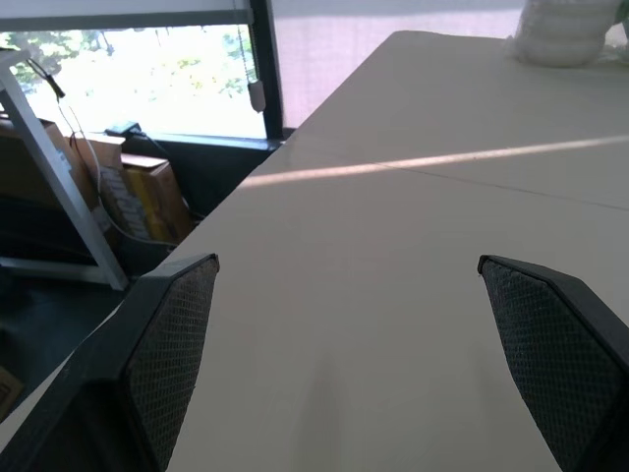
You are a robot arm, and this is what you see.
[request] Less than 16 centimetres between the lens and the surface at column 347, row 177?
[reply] No
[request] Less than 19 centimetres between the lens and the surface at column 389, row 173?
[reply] No
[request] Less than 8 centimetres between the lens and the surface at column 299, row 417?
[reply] No
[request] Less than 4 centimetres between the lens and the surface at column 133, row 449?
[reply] No
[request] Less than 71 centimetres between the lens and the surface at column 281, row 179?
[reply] Yes
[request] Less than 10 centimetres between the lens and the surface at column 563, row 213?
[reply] No
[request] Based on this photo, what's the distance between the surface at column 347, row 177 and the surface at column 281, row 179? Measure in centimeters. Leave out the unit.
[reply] 6
